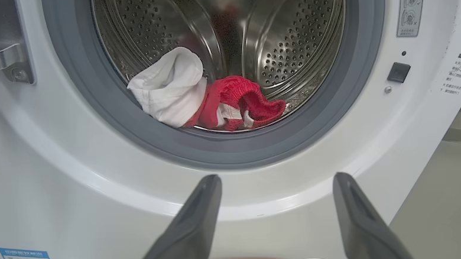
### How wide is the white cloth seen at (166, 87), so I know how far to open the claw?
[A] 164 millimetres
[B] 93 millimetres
B

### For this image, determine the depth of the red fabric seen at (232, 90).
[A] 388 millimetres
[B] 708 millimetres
A

